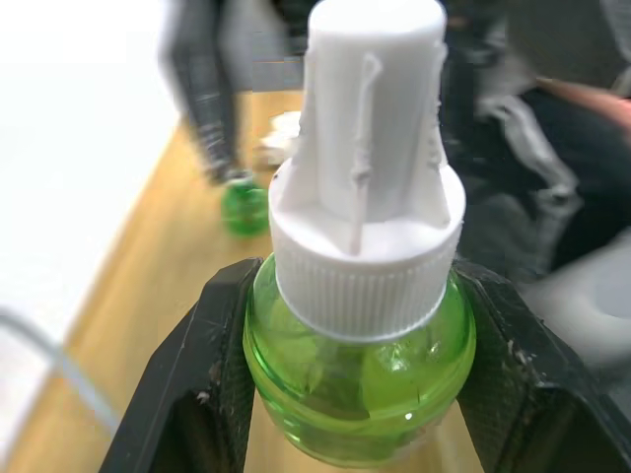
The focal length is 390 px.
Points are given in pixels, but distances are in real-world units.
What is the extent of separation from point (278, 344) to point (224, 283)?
0.017 meters

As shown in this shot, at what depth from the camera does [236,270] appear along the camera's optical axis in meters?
0.080

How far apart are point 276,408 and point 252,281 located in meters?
0.024

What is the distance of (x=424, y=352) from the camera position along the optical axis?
66 mm

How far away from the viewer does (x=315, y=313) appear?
0.061m

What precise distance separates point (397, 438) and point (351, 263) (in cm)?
3.4

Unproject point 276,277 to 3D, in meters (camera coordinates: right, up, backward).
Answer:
(-0.006, -0.008, -0.067)

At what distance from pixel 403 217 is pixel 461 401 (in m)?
0.042

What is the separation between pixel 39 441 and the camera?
0.854ft

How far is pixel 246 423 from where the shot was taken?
0.232ft

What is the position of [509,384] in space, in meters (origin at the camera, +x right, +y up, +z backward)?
(0.031, -0.024, -0.062)

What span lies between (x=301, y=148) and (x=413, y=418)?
0.159 feet

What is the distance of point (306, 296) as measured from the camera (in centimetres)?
6.1

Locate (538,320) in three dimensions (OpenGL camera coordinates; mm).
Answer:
(39, -15, -66)

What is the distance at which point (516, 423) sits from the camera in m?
0.061

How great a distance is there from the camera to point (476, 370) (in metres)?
0.070

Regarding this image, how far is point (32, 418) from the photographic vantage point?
27.0 centimetres
